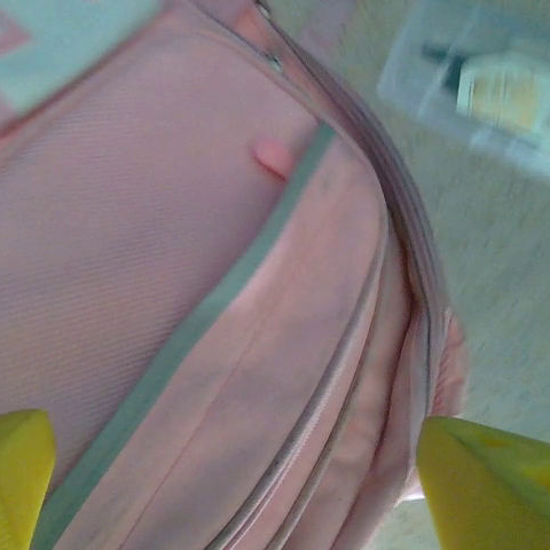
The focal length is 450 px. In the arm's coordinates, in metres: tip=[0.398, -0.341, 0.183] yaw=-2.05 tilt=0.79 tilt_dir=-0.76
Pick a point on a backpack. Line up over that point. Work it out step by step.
Backpack: pixel (144, 229)
Going straight down, the gripper lands at: (187, 423)
Offset right in the picture ≈ -0.017 m
Offset up in the picture ≈ 0.070 m
Picture right, in the arm's axes = (cos(yaw), sin(yaw)) = (cos(-2.05), sin(-2.05)) = (-0.461, -0.887)
Picture up, in the arm's axes = (-sin(yaw), cos(yaw)) = (0.887, -0.461)
Move = offset right × picture right + offset up × picture up = -0.017 × (-0.461, -0.887) + 0.070 × (0.887, -0.461) = (0.070, -0.017) m
New position = tip + move = (0.398, -0.341) + (0.070, -0.017) = (0.468, -0.358) m
Distance to move = √(0.070² + (-0.017)²) = 0.072 m
Lined up to begin with (within 0.02 m)? 0.072 ≥ 0.02, so no
